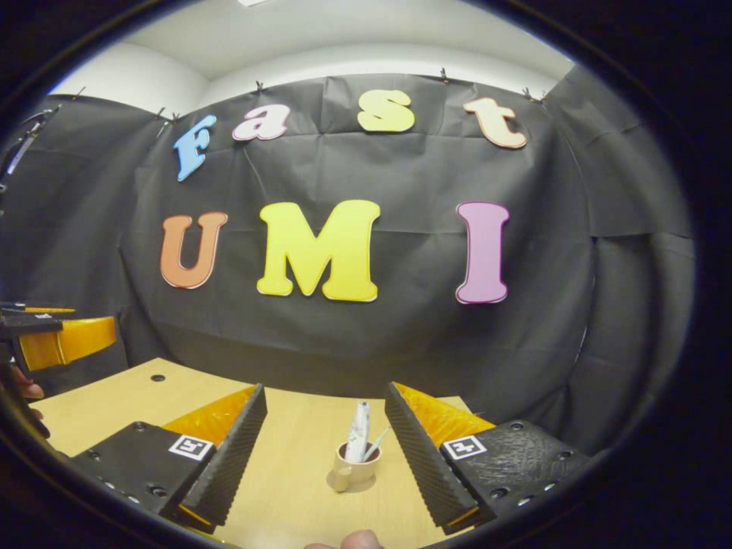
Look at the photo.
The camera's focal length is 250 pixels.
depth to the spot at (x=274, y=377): 63 cm
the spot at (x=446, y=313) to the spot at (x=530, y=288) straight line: 29 cm
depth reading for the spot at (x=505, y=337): 62 cm
